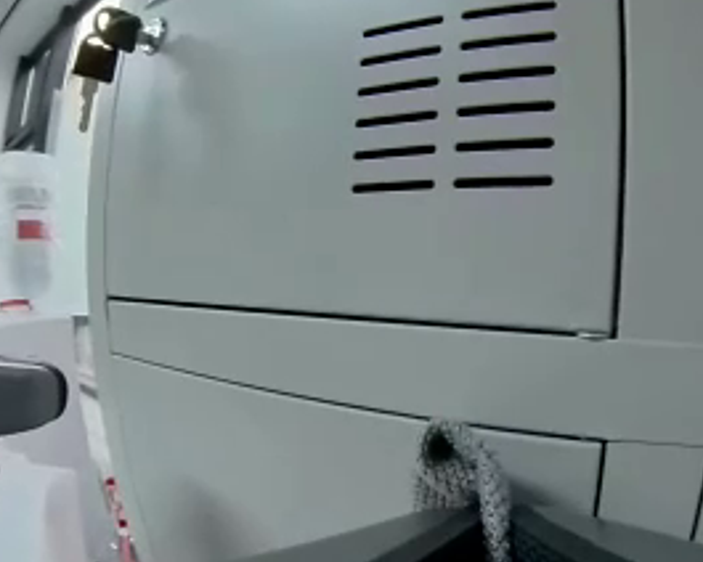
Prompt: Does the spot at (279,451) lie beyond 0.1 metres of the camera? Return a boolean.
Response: True

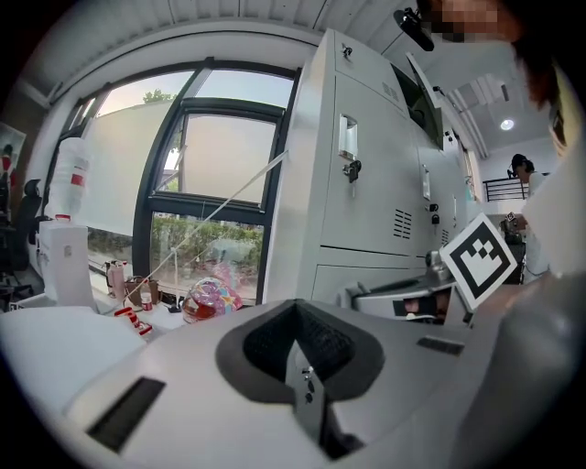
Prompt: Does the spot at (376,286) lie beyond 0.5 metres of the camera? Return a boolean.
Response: False

